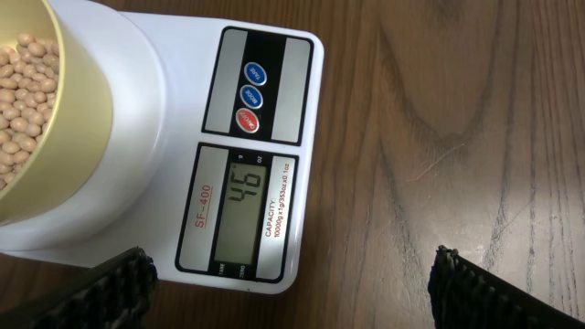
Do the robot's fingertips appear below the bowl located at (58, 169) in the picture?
Yes
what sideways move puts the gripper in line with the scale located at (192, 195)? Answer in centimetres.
Left by 5.4 centimeters
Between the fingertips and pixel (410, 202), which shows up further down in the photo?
The fingertips
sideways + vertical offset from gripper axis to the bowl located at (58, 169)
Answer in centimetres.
Left by 9.1 centimeters, up by 2.0 centimeters
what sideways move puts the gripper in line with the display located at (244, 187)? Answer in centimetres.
Left by 2.6 centimeters
